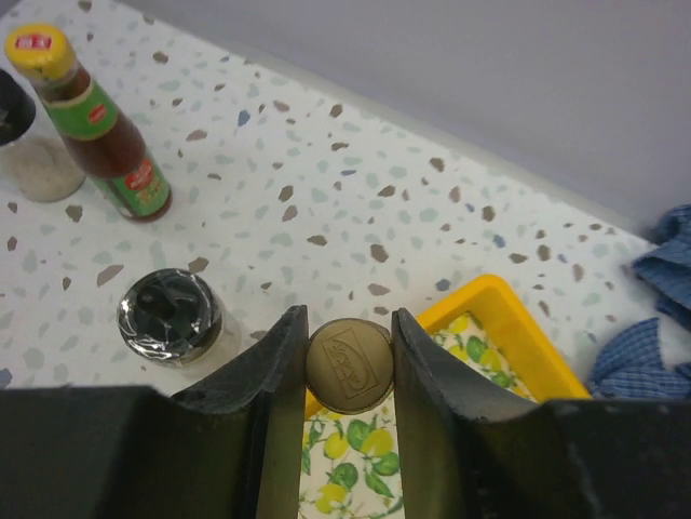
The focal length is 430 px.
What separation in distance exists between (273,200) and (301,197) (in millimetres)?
29

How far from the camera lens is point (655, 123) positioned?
0.387 metres

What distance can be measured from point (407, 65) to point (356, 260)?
215 millimetres

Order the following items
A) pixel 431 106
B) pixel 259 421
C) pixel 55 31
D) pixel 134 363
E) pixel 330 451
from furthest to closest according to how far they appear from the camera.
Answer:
1. pixel 431 106
2. pixel 134 363
3. pixel 330 451
4. pixel 55 31
5. pixel 259 421

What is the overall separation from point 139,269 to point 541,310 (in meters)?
0.391

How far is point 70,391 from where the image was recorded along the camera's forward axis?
0.034m

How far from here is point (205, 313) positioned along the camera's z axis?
27.6 centimetres

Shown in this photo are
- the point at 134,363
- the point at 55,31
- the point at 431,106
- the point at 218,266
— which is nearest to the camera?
the point at 55,31

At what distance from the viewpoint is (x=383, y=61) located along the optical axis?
457 mm

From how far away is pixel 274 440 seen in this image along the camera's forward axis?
0.084 metres

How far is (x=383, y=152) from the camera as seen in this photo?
0.466 meters

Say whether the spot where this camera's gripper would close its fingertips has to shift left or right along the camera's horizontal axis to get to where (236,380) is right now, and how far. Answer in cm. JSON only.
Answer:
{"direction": "left", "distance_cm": 2.2}

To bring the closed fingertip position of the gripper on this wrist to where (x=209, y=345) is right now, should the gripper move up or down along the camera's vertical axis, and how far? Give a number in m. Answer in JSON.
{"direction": "down", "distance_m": 0.035}

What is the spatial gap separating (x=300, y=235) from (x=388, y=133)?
15.8cm

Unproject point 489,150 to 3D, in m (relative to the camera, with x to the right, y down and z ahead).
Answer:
(0.161, -0.137, 0.502)

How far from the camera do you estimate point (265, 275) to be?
0.405 meters

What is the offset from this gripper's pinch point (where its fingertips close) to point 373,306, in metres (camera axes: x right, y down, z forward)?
(0.019, 0.020, 0.257)

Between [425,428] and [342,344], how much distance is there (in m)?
0.049

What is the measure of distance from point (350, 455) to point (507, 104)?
370 mm

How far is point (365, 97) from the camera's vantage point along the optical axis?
50.6 cm

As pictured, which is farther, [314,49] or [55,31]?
[314,49]

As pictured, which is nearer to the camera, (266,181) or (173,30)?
(266,181)

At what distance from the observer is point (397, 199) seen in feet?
1.472

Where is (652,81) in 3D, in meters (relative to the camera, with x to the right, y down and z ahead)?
(0.253, -0.156, 0.355)

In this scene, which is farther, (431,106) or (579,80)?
(431,106)

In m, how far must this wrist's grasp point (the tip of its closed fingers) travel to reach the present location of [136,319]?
0.184

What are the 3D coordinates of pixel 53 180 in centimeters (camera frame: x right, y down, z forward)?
(-27.3, -7.8, 38.1)
